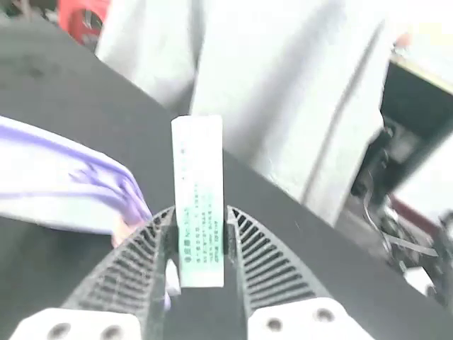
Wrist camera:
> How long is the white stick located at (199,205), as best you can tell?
~6.8 cm.
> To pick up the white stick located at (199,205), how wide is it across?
~1.9 cm.
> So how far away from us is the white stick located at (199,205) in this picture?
~12.5 cm.
